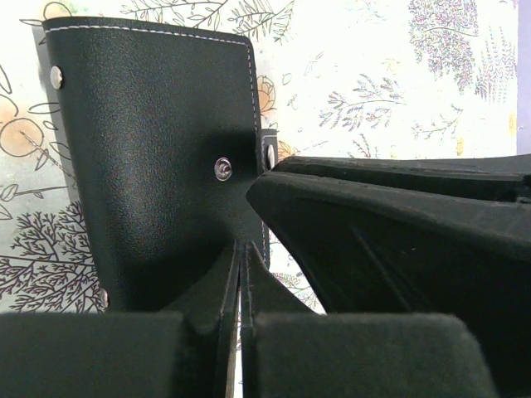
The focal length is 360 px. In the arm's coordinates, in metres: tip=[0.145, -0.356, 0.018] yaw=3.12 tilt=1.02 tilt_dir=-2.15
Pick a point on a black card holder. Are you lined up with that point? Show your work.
Black card holder: at (158, 82)
Spot straight below the gripper: (241, 247)
Offset right in the image ≈ -0.038 m
Offset up in the image ≈ 0.060 m
Image right, in the arm's axes = (cos(yaw), sin(yaw)) = (cos(3.12), sin(3.12)) = (-1.000, 0.022)
Image up, in the arm's axes = (-sin(yaw), cos(yaw)) = (-0.022, -1.000)
Move = offset right · image right + offset up · image up = -0.038 · (-1.000, 0.022) + 0.060 · (-0.022, -1.000) = (0.037, -0.061) m
Target = tip + move = (0.145, -0.356) + (0.037, -0.061) = (0.182, -0.417) m
Length of the move = √(0.037² + (-0.061)²) = 0.071 m
Lined up (within 0.02 m)? 0.071 ≥ 0.02, so no
